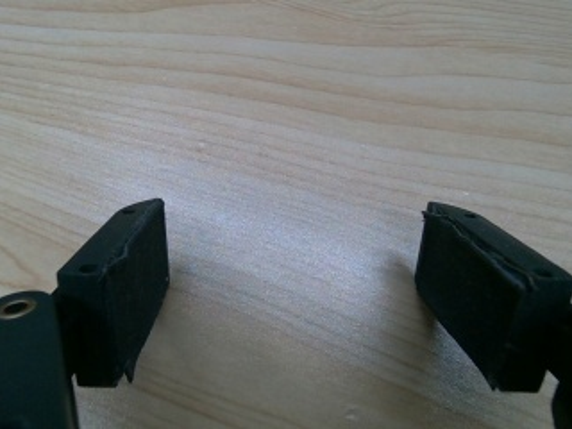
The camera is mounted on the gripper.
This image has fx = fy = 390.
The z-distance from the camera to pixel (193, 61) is 14.3 cm.
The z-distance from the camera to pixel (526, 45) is 15.7 cm.
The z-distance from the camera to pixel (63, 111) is 12.9 cm.
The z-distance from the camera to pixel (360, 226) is 11.5 cm.
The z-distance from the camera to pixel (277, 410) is 9.1 cm.
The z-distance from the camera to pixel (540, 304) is 6.4 cm.
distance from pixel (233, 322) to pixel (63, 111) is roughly 9.4 cm
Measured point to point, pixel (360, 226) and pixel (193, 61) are 8.7 cm apart.
